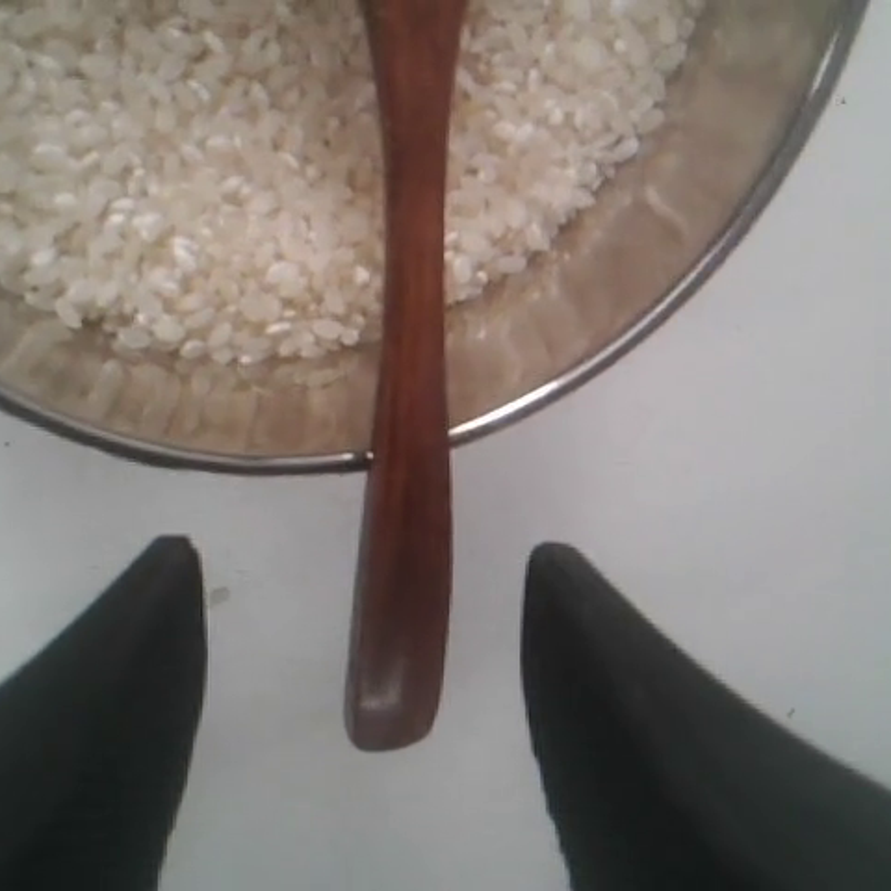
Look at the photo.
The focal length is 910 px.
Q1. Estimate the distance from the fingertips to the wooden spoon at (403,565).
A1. About 2.1 cm.

